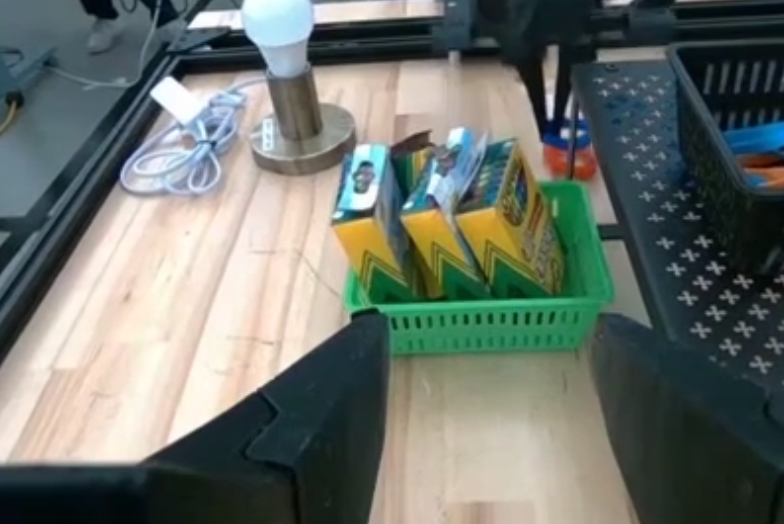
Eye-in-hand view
Operator: Judging by the photo, are the gripper fingertips left of the yellow crayon box at pixel <504, 210> or right of it?
Robot: left
Operator: Would the fingertips undershoot the level of the yellow crayon box at pixel <504, 210> were the gripper moved 0.12 m forward along its axis?
Robot: yes
